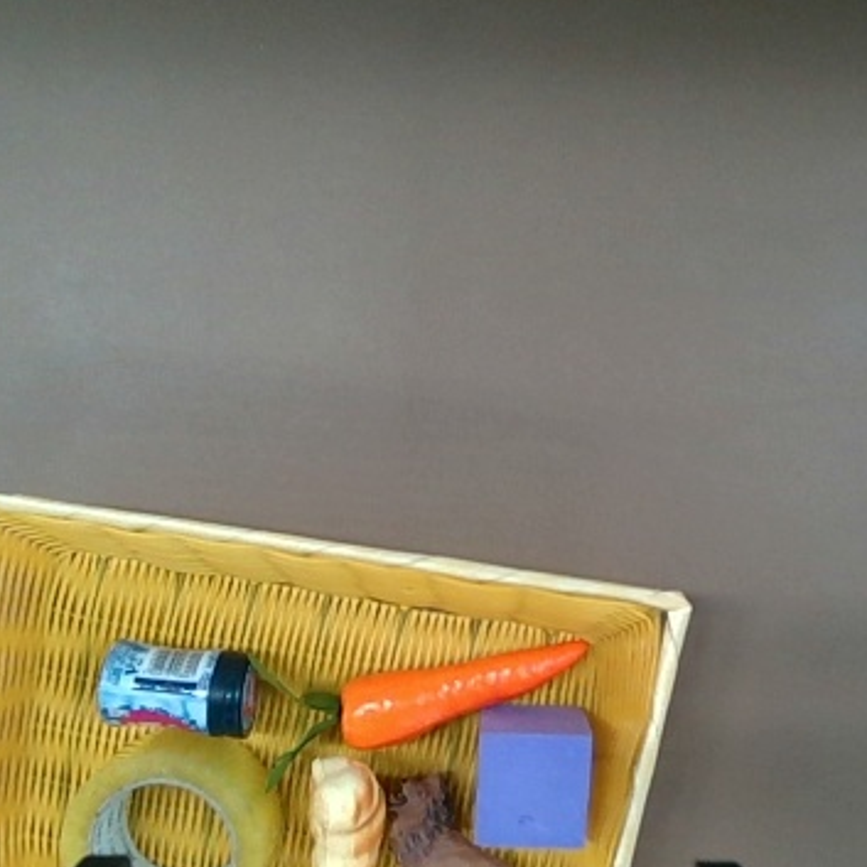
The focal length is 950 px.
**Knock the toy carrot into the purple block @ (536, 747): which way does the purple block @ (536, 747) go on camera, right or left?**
right

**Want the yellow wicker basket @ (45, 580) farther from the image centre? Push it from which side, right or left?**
right

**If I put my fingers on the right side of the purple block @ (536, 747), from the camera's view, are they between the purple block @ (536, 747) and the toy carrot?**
no

